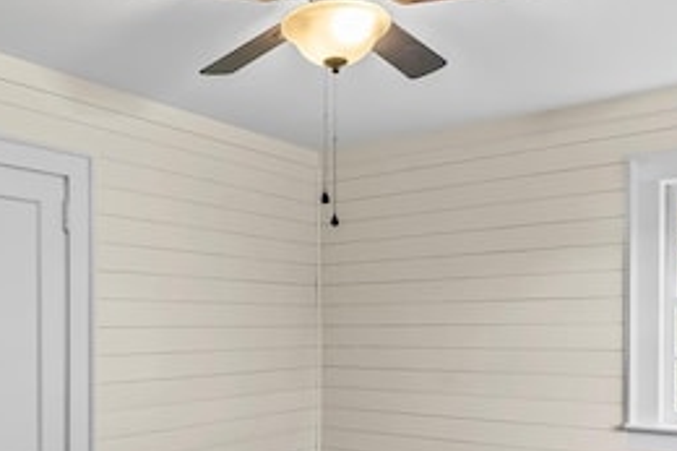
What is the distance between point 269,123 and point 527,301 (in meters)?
1.59

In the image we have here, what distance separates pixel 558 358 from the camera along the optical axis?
144 inches

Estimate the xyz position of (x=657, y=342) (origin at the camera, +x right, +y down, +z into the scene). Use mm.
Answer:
(1429, 558, 3470)

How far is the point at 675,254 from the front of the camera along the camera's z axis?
3.56 m

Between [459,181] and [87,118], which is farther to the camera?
[459,181]

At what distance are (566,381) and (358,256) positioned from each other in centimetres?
135

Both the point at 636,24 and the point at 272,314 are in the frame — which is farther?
the point at 272,314

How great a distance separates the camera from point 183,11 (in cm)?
251

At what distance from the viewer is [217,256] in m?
3.73

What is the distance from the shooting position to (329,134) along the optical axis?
4.14 metres

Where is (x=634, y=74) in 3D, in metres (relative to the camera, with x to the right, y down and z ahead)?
(1.21, -0.60, 3.35)

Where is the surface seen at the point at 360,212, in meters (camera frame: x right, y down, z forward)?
(0.10, -0.05, 4.34)

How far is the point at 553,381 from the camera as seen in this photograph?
3647 millimetres

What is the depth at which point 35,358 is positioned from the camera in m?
2.79

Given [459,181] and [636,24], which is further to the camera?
[459,181]

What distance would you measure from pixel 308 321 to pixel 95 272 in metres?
1.59

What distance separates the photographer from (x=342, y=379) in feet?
14.1

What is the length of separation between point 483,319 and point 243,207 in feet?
4.56

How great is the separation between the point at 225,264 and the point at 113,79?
43.8 inches

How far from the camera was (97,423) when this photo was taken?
3.00 m

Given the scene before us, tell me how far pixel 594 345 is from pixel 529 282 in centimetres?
43
